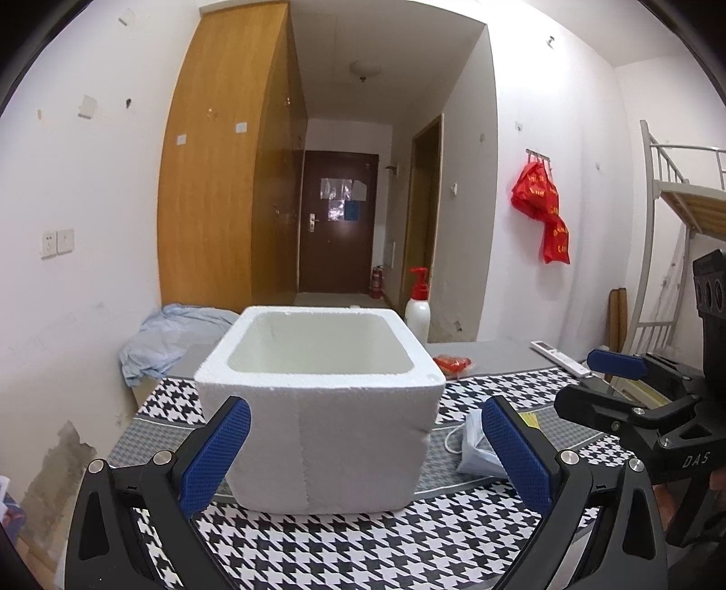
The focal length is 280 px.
Operator: ok so the point at x=410, y=143 and the white foam box near x=318, y=436, which one is further away from the camera in this shot
Robot: The more distant is the point at x=410, y=143.
Operator: Of the point at x=236, y=518 and the point at x=185, y=205, which one is farther from the camera?
Robot: The point at x=185, y=205 is further.
Operator: How far apart are the point at x=485, y=322 and the white foam box near x=318, y=436 in real space, point to point (m)?
Robot: Roughly 1.54 metres.
